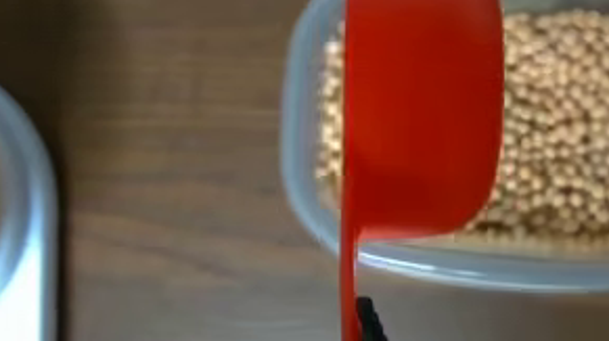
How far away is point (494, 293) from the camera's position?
0.311 meters

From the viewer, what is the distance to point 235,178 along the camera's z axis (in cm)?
34.1

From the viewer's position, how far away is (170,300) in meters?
0.347

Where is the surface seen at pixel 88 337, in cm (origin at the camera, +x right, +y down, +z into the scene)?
(-11.2, 8.8, 35.6)

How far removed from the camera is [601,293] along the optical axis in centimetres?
30.0

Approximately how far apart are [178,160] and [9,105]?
0.294ft

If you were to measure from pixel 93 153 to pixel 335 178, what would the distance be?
0.151 metres

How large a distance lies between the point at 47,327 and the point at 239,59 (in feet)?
0.543

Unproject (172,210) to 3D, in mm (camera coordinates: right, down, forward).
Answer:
(-66, 21, 348)

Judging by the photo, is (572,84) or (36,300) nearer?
(572,84)

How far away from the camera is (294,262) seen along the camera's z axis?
1.092 feet

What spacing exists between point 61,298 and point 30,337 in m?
0.027

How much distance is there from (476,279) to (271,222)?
0.120 m

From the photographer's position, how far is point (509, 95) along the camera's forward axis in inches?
10.39

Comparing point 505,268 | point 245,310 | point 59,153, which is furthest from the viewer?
point 59,153

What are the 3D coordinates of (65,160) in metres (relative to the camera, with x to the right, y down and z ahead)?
(-0.123, -0.005, 0.362)

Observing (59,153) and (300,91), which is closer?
(300,91)

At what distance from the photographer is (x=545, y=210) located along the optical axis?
0.857 ft

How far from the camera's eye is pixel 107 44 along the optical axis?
35.8cm

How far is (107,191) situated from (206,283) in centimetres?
7.0

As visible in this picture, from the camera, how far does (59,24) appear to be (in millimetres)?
365

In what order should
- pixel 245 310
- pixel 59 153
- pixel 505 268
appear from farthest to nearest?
pixel 59 153 → pixel 245 310 → pixel 505 268

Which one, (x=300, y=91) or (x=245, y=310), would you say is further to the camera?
(x=245, y=310)
